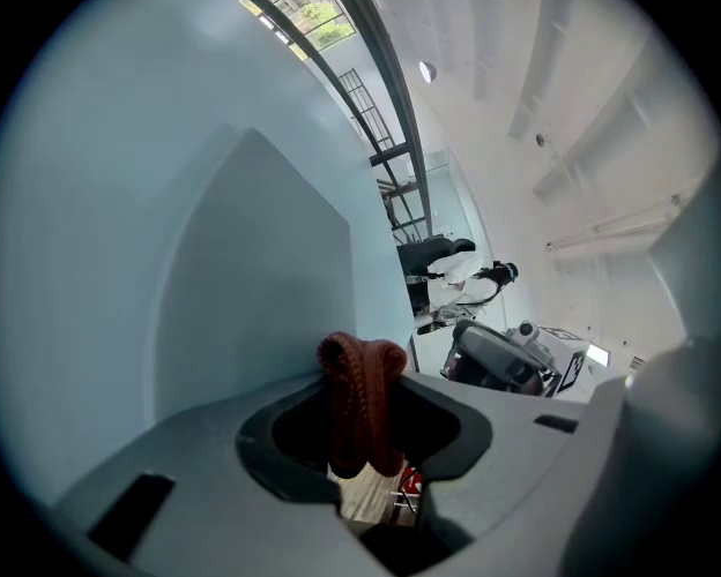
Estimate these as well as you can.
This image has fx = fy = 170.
**Tell me the distance from the camera to the notebook at pixel <259, 271>.**
Estimated at 0.087 m.

**what depth is the folded cloth at pixel <359, 392> at**
The camera is 0.075 m from the folded cloth at pixel <359, 392>.

**Give an estimate of the distance between point <473, 190> and point <262, 207>.**
Somewhere around 4.200 m.

